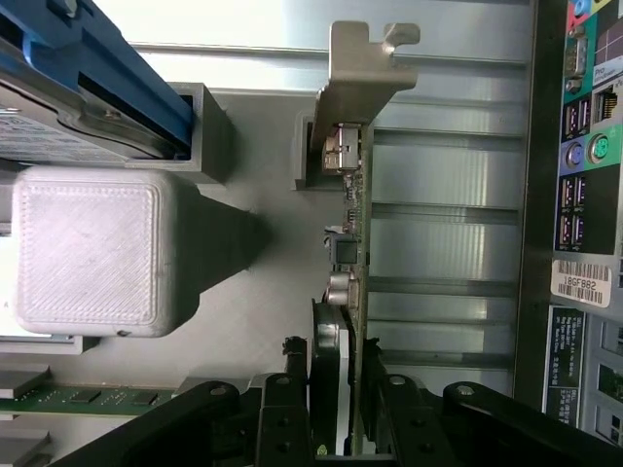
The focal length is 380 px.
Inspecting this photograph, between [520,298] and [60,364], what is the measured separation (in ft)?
0.80

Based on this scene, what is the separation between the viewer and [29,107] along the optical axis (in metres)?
0.10

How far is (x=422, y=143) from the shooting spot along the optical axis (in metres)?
0.21

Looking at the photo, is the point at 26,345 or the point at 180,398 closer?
the point at 180,398

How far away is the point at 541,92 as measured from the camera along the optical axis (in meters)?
0.19

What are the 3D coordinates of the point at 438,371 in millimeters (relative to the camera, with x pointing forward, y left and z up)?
(210, -70, -73)

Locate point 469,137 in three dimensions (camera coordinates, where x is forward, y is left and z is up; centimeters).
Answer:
(20.6, -8.6, 5.4)

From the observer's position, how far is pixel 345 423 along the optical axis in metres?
0.12

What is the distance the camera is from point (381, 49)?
0.08m

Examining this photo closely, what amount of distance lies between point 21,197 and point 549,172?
210 mm

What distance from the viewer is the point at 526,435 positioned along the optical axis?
0.08 m

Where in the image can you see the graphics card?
[356,204]

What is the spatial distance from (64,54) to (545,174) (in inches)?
7.90

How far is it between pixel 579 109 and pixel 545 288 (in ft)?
0.28

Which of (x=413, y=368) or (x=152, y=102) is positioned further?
(x=413, y=368)

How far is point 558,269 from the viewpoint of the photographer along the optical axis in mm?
186

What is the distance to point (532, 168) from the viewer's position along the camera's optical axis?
189 mm

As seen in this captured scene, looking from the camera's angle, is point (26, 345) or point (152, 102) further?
point (26, 345)
